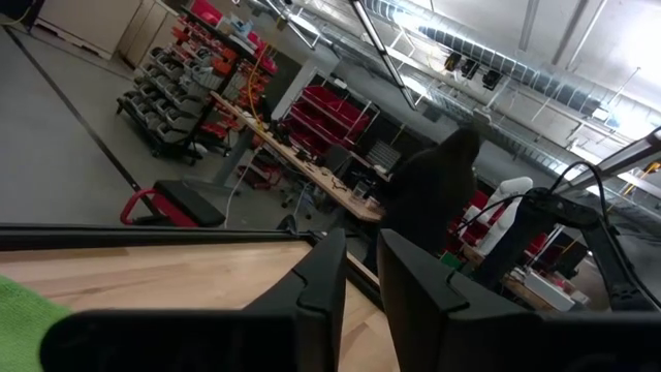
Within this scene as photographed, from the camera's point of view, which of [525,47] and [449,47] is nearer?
[525,47]

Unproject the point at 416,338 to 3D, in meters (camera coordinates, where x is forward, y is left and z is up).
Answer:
(0.071, -0.018, -0.032)

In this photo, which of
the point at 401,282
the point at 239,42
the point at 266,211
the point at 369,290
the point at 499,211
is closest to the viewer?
the point at 401,282

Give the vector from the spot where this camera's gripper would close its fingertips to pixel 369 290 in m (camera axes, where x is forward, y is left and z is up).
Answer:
(0.690, -0.077, -0.224)

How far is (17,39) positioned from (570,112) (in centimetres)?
578.1

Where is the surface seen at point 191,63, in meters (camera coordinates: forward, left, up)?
(3.164, 1.341, 1.192)

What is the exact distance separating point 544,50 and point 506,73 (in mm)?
409

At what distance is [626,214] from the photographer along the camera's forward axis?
3947 millimetres

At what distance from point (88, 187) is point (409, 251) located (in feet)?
7.981

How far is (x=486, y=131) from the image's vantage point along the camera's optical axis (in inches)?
178.72

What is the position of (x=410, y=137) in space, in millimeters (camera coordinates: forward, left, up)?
(4786, -1113, 730)

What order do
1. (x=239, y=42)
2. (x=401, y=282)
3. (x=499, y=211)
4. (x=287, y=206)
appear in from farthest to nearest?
(x=287, y=206) > (x=239, y=42) > (x=499, y=211) > (x=401, y=282)

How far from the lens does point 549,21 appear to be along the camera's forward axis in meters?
2.812

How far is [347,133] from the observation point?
15.790ft

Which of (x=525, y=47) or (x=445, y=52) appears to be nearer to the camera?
(x=525, y=47)

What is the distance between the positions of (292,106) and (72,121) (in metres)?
2.862

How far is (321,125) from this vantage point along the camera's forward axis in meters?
4.913

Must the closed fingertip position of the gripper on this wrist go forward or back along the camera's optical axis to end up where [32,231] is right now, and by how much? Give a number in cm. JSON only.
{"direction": "forward", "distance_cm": 22.3}

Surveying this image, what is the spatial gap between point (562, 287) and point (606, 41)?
6.476 feet

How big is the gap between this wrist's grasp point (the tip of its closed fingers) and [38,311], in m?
0.303

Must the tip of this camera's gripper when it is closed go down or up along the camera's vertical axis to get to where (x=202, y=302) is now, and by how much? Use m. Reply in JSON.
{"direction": "down", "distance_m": 0.124}

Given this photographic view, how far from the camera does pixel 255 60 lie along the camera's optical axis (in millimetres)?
3199

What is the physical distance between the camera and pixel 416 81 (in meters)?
4.758

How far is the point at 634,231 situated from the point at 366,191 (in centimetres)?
376.7

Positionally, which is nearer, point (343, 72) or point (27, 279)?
point (27, 279)

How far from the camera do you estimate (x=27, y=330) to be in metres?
0.251

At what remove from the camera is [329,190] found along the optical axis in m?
2.226
